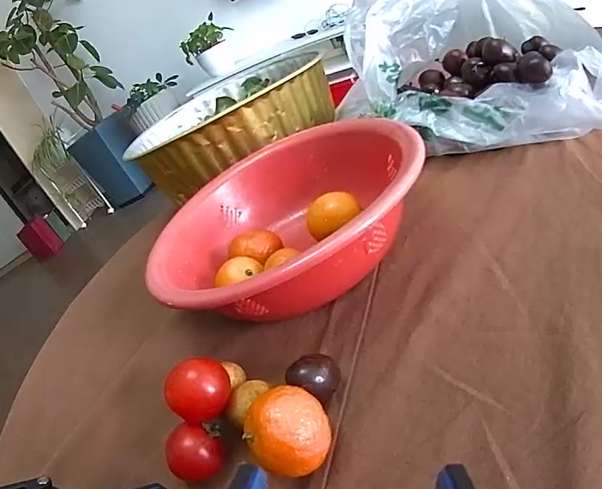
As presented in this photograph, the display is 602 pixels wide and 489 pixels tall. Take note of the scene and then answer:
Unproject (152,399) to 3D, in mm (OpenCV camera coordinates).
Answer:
(-102, 98, 269)

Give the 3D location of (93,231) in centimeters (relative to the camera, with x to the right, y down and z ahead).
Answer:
(-135.2, -15.7, 267.5)

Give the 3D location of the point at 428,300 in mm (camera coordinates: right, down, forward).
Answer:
(68, 29, 228)

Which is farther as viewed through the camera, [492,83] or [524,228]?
[492,83]

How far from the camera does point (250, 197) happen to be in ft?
1.190

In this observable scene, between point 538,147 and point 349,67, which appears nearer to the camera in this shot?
point 538,147

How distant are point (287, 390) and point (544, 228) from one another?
0.178 meters

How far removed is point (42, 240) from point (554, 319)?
325.7 cm

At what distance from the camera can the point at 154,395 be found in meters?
0.272

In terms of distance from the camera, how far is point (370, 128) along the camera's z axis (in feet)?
1.013

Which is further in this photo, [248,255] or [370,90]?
[370,90]

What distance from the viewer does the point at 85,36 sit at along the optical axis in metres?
2.205

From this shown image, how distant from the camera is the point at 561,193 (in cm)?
25.6

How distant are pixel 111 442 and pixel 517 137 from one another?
35.3 centimetres

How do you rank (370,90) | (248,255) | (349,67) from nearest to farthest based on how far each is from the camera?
1. (248,255)
2. (370,90)
3. (349,67)

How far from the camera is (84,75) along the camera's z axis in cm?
229.5

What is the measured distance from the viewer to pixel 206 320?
1.019 ft

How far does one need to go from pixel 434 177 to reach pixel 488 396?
0.203m

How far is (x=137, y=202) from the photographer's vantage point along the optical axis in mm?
2602

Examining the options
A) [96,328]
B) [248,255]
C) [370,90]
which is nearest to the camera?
[248,255]

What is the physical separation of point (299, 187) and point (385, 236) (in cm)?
13.3

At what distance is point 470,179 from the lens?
309 millimetres

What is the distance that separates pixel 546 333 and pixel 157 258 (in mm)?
244
